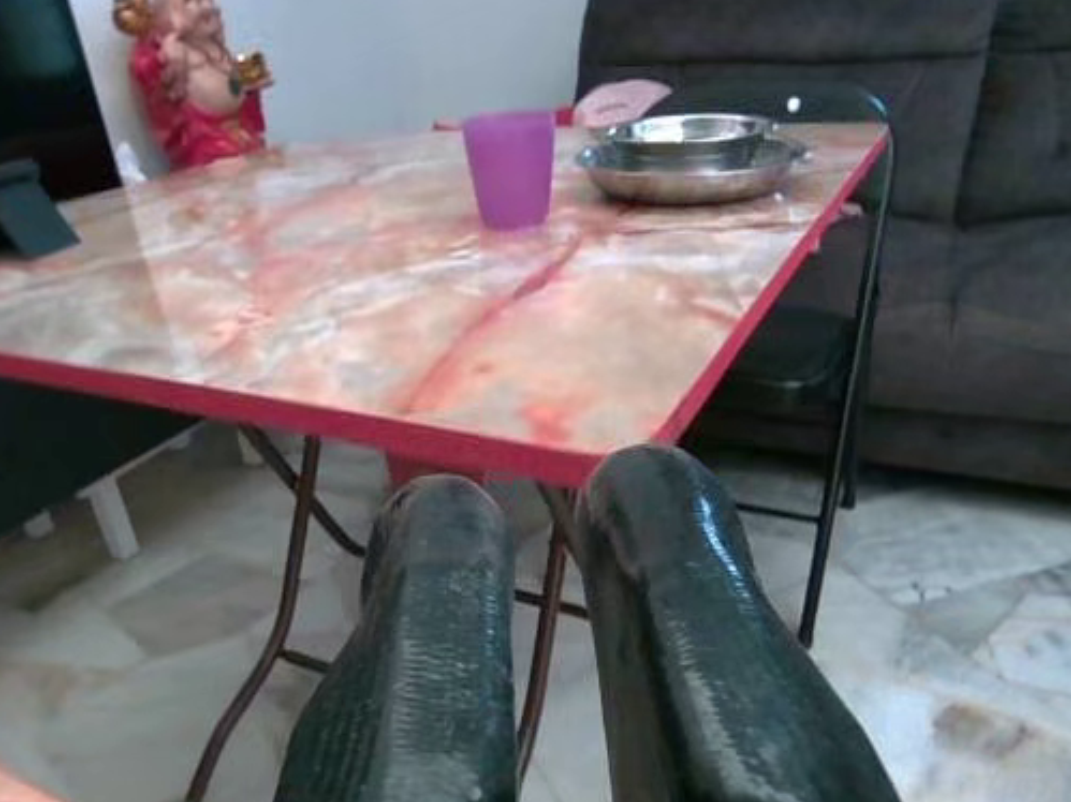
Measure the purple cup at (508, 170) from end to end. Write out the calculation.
Physical size ≈ 8.9 cm
Endpoints: (508, 112), (508, 228)
Apparent size = 228 − 112 = 116 px
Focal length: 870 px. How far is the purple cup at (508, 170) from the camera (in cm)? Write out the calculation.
Distance = focal length × physical size ÷ apparent size = 870 × 8.9 ÷ 116 = 66.8 cm
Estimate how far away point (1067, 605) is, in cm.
128.2
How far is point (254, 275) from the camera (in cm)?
65.9
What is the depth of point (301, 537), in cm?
115.5
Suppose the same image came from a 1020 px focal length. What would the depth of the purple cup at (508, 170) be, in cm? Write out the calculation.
Distance = focal length × physical size ÷ apparent size = 1020 × 8.9 ÷ 116 = 78.3 cm
